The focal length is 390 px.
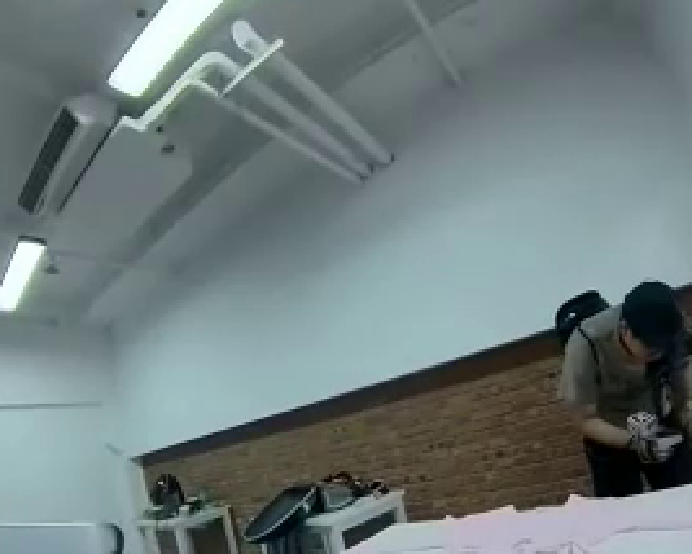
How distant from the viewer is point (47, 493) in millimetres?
2986

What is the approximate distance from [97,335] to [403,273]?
3895 millimetres

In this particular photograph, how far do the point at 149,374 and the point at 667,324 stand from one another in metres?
4.180

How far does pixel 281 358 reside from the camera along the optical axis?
2.744 metres

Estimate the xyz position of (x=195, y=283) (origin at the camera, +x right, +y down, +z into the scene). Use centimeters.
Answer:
(-137.5, 2.4, 350.7)

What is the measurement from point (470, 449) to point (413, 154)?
1820mm

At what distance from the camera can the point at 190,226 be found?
3270 mm

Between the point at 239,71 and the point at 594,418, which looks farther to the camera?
the point at 239,71

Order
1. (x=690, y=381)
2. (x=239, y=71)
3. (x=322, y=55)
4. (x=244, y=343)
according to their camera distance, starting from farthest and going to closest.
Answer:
(x=244, y=343) > (x=322, y=55) > (x=239, y=71) > (x=690, y=381)

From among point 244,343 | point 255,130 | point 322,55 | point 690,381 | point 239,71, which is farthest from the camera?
point 244,343

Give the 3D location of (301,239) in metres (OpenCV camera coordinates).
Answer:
(-0.313, -0.274, 2.860)

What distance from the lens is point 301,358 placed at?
2644 mm

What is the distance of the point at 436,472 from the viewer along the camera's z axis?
2.056m

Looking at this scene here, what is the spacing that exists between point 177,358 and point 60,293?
5.244ft

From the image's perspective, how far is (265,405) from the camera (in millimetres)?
2747

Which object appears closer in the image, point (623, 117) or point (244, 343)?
point (623, 117)

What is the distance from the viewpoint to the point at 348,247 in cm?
261.8

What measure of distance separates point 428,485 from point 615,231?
171.8 cm

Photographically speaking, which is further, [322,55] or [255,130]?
[255,130]

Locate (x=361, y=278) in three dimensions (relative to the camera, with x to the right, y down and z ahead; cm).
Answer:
(9.9, 0.6, 251.6)

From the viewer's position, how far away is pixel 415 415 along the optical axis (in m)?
2.223

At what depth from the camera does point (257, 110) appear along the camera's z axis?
2.164 metres

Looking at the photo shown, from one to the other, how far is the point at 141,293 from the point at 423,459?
3.428m
